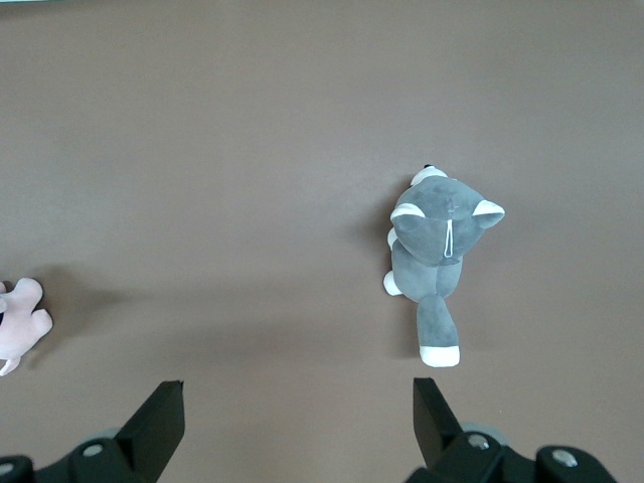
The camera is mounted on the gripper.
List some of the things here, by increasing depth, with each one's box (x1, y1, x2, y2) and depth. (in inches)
1. gray plush toy: [383, 165, 505, 367], 18.5 in
2. pink plush toy: [0, 279, 52, 376], 22.6 in

